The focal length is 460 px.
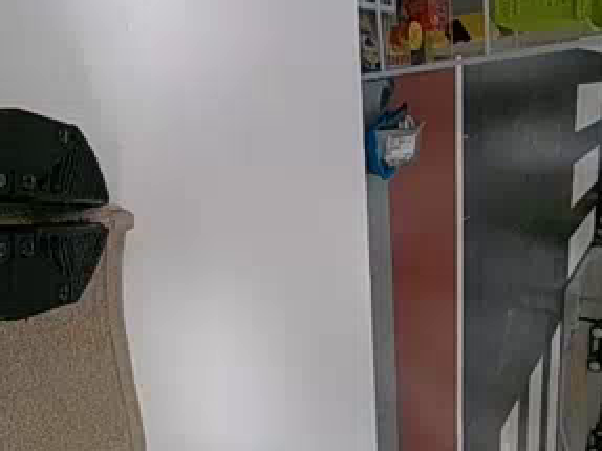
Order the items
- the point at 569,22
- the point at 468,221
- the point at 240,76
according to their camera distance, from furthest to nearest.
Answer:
the point at 468,221 > the point at 569,22 > the point at 240,76

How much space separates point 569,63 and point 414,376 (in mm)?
4180

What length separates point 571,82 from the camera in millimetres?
5252

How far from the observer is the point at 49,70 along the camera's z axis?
207 mm

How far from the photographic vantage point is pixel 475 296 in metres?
3.303

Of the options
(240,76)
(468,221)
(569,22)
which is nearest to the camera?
(240,76)

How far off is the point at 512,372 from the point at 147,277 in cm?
468.5

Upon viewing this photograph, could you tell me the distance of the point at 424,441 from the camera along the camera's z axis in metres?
2.986

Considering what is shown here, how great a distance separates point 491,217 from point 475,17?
198.0 centimetres

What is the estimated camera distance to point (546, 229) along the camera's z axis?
192.12 inches

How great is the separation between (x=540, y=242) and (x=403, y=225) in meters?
2.905

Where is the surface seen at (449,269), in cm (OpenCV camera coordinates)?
(93.3, 27.7, 297.6)

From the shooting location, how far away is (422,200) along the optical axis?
2.584 m

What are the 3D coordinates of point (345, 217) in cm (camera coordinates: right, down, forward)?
(3.8, -0.8, 40.9)

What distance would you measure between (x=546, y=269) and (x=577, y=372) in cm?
260.8

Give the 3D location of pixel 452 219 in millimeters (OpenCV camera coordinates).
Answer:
(934, -42, 2932)

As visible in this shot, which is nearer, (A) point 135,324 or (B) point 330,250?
(A) point 135,324

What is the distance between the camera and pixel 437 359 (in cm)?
299.6

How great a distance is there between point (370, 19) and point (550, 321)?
5.032 metres

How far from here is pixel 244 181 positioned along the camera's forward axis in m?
0.314

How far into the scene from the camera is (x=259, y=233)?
330mm

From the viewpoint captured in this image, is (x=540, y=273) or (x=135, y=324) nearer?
(x=135, y=324)

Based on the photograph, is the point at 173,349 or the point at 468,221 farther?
the point at 468,221
